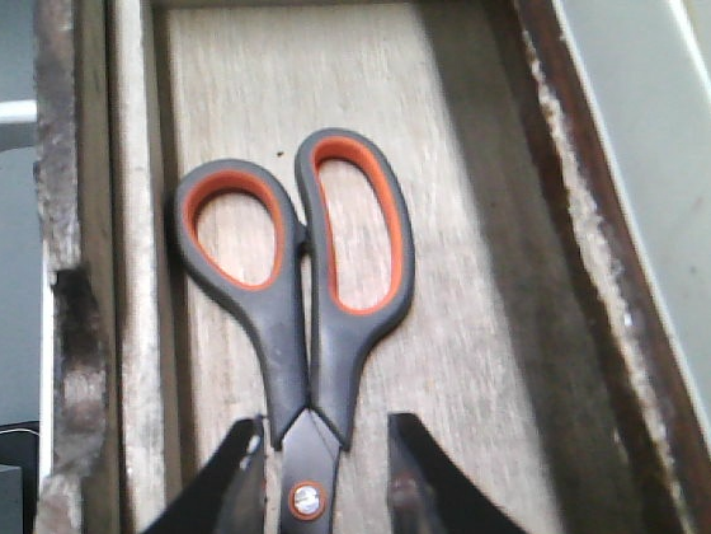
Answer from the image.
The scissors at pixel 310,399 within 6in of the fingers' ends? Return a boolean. True
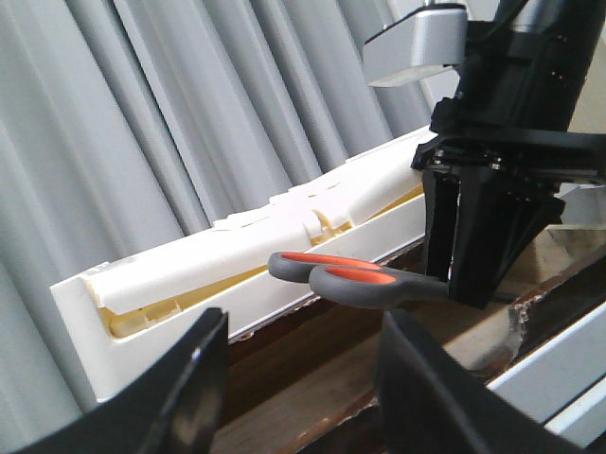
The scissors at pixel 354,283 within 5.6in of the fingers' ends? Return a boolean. True
